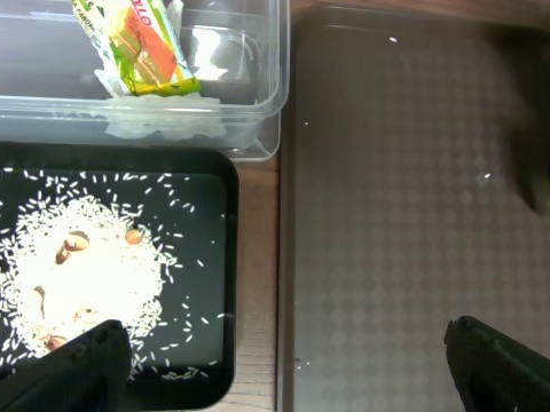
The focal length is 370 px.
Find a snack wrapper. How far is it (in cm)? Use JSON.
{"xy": [126, 24], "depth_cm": 25.0}
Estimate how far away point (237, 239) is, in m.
0.315
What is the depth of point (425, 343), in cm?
31.9
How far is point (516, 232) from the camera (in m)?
0.346
